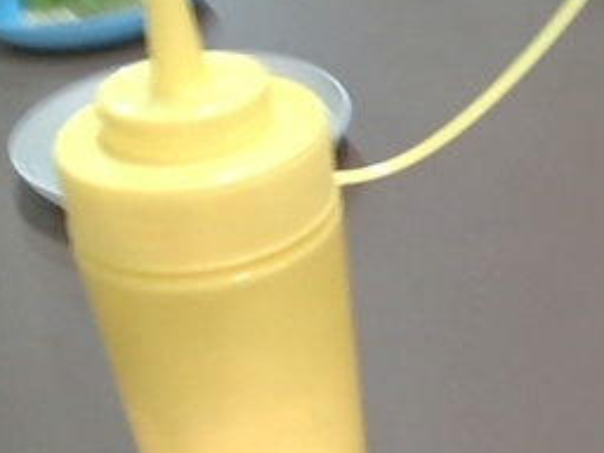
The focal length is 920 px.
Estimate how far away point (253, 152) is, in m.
0.184
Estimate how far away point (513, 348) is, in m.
0.392
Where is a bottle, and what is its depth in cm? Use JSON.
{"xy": [204, 199], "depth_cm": 17.8}
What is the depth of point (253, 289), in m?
0.188
